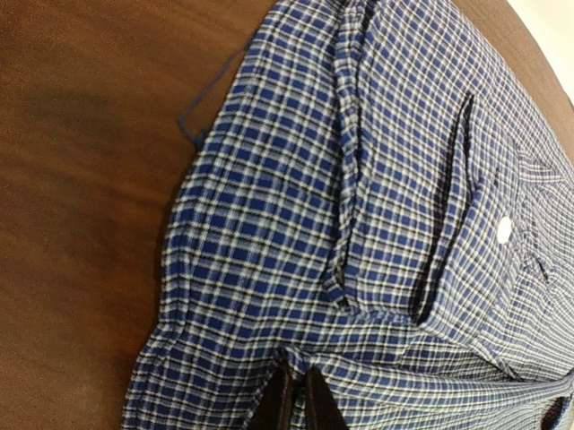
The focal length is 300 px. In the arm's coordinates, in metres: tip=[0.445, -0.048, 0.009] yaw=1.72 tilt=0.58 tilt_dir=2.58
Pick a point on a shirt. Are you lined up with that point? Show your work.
Shirt: at (371, 232)
Where the gripper would land: (297, 380)
Gap right in the image ≈ 0.026 m
Gap up in the image ≈ 0.051 m
Image right, in the arm's axes = (cos(yaw), sin(yaw)) = (cos(1.72), sin(1.72)) = (-0.149, 0.989)
Image up, in the arm's axes = (-sin(yaw), cos(yaw)) = (-0.989, -0.149)
Move = gap right × image right + gap up × image up = 0.026 × (-0.149, 0.989) + 0.051 × (-0.989, -0.149) = (-0.054, 0.018) m
Target = tip + move = (0.445, -0.048) + (-0.054, 0.018) = (0.391, -0.030) m
Length of the move = √((-0.054)² + 0.018²) = 0.057 m
Lined up (within 0.02 m)? 0.057 ≥ 0.02, so no
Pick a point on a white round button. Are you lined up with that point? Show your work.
White round button: at (505, 224)
Where the gripper would land: (297, 380)
Gap right in the image ≈ 0.112 m
Gap up in the image ≈ 0.054 m
Image right, in the arm's axes = (cos(yaw), sin(yaw)) = (cos(1.72), sin(1.72)) = (-0.149, 0.989)
Image up, in the arm's axes = (-sin(yaw), cos(yaw)) = (-0.989, -0.149)
Move = gap right × image right + gap up × image up = 0.112 × (-0.149, 0.989) + 0.054 × (-0.989, -0.149) = (-0.070, 0.103) m
Target = tip + move = (0.445, -0.048) + (-0.070, 0.103) = (0.375, 0.055) m
Length of the move = √((-0.070)² + 0.103²) = 0.125 m
Lined up (within 0.02 m)? 0.125 ≥ 0.02, so no
